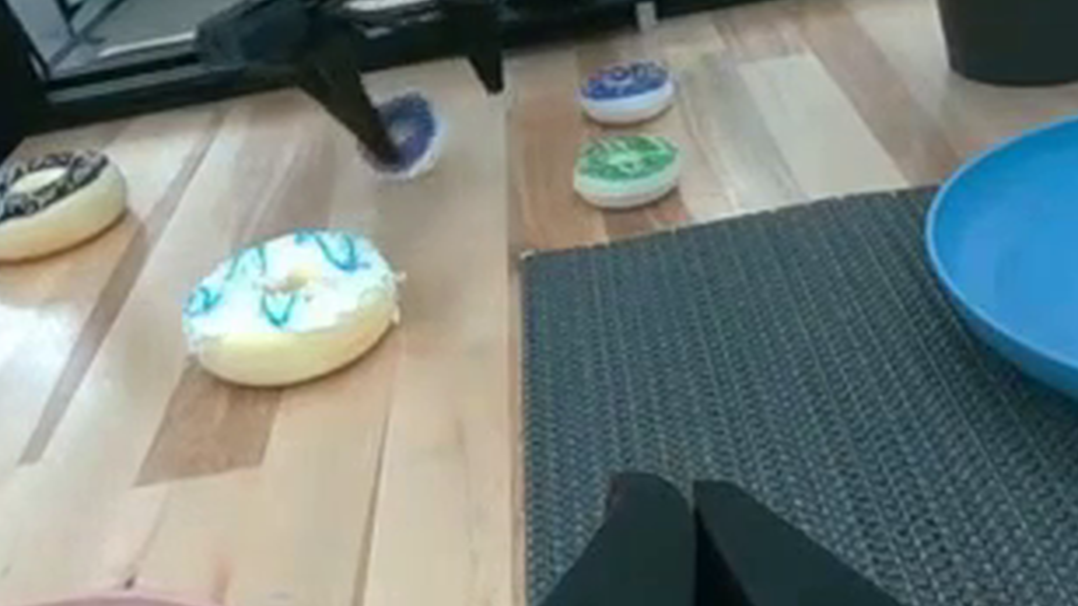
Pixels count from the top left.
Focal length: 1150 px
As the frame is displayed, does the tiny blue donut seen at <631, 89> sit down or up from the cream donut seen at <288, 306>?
up
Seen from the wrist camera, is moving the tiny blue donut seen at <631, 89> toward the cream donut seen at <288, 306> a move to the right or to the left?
left
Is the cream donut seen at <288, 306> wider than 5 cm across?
yes
